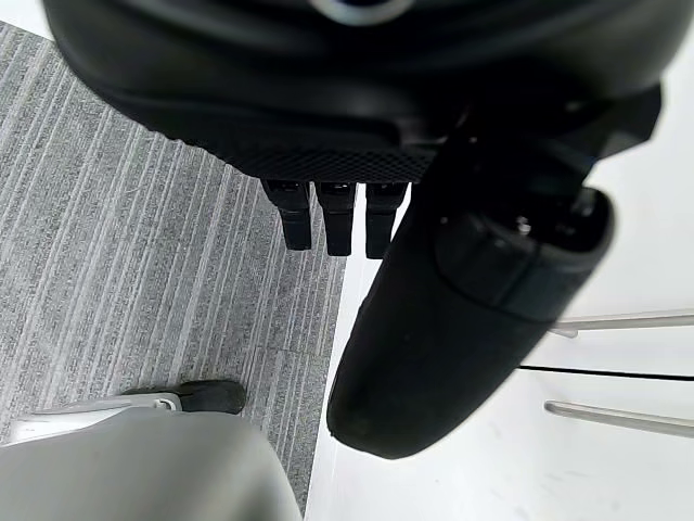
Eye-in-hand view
Input: what depth is the point at (247, 483) at
(Unit: mm) Leave out the unit.
Output: 151
Input: Let me know the depth of the point at (557, 30). (Unit: mm) Leave out the unit.
Output: 38
Input: i need the depth for the point at (218, 306)
(Unit: mm) Leave out the unit.
Output: 621
Input: Judging from the image, how far is the point at (106, 461) from the point at (127, 314)? (Unit: mm) Leave out the unit.
Output: 505
Input: hey which is further back, the point at (136, 180) or the point at (106, 461)
Output: point at (136, 180)
Input: I want to know how far the point at (218, 306) is from the point at (247, 483). (Unit: mm) Leave out the unit.
Output: 522
Input: Work out how far the point at (127, 314) is from the camera's viewpoint. (Unit: mm) Leave out the unit.
Output: 555
